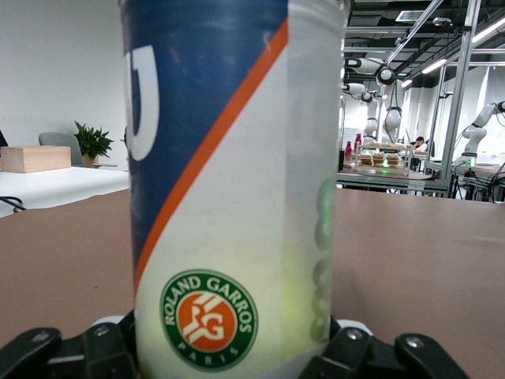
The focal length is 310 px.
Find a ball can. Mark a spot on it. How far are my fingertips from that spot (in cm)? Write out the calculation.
Where the fingertips would meet: pixel (235, 308), depth ~ 16.4 cm
Ball can: pixel (230, 181), depth ~ 8.2 cm
Ahead = object depth - fingertip depth = 8.2 - 16.4 = -8.2 cm
Right of the fingertips ~ 0.4 cm
Down from the fingertips ~ -6.5 cm
Total distance = sqrt(ahead**2 + right**2 + down**2) = sqrt((-8.2)**2 + 0.4**2 + (-6.5)**2) = 10.5 cm
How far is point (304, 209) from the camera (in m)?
0.09
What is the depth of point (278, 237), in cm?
8.7
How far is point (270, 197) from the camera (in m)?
0.09
